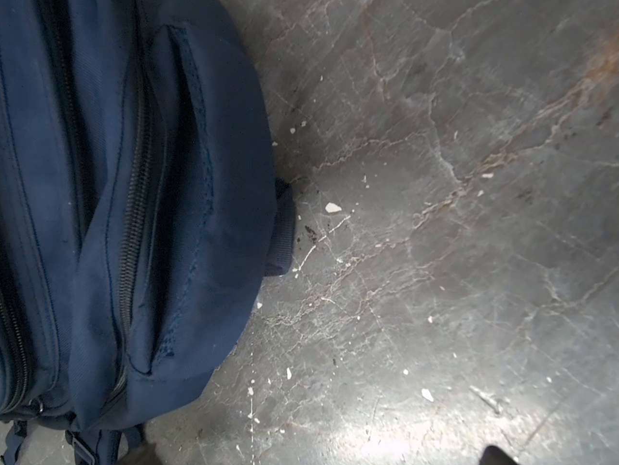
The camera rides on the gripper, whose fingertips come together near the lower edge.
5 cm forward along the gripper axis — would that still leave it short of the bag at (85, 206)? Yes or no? Yes.
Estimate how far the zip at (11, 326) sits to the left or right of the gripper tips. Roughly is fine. 15 cm left.
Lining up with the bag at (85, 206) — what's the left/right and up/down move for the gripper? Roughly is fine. 10 cm left and 5 cm up.
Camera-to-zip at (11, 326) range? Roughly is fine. Around 16 cm.
